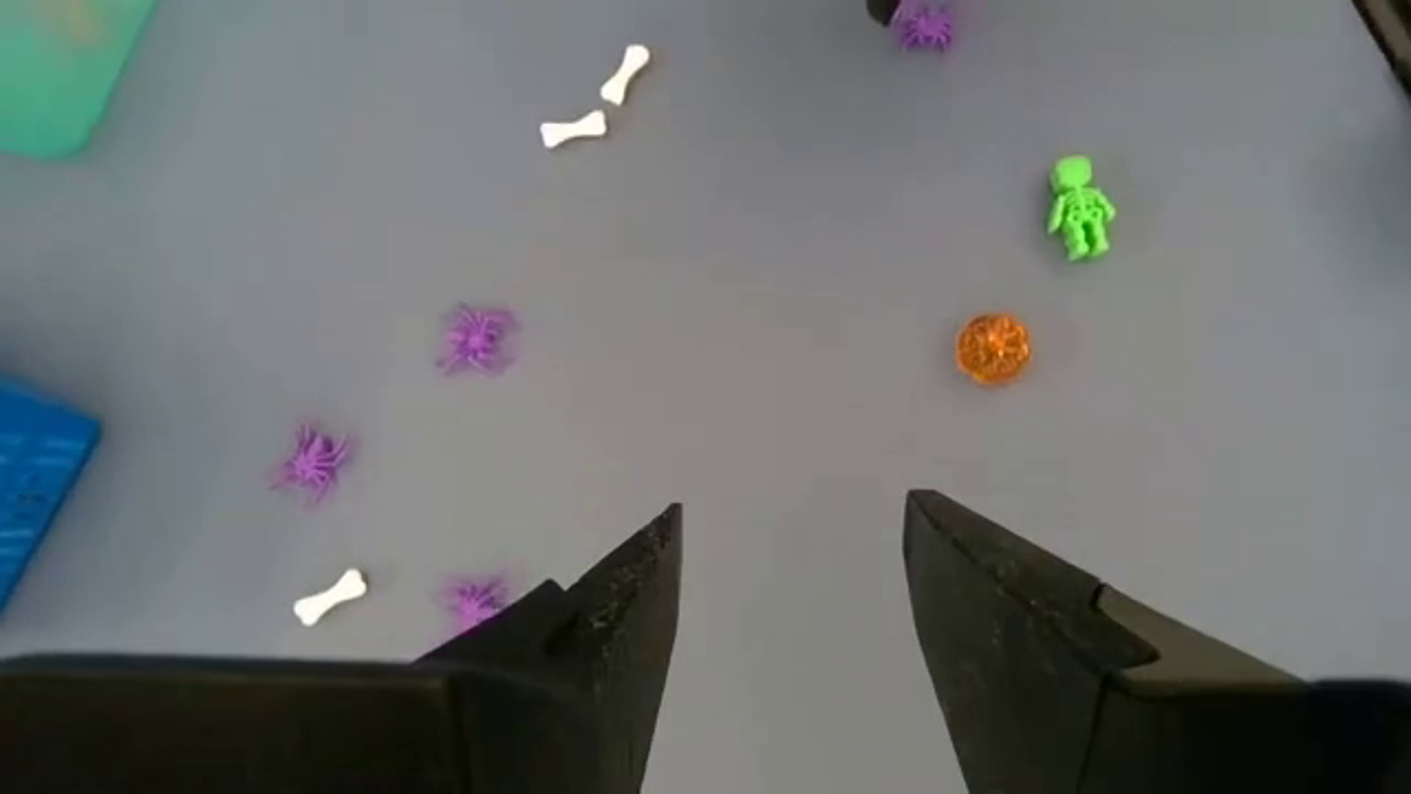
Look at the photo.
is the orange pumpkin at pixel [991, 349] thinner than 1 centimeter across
no

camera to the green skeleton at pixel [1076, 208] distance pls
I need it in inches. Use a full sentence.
In this image, the depth of the green skeleton at pixel [1076, 208] is roughly 9.3 inches.

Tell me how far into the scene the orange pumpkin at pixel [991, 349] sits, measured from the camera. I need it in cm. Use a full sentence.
Relative to the camera, the orange pumpkin at pixel [991, 349] sits at a depth of 23.1 centimeters.

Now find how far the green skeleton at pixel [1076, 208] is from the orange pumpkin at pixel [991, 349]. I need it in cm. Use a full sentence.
The vector from the orange pumpkin at pixel [991, 349] to the green skeleton at pixel [1076, 208] has a length of 5.7 centimeters.

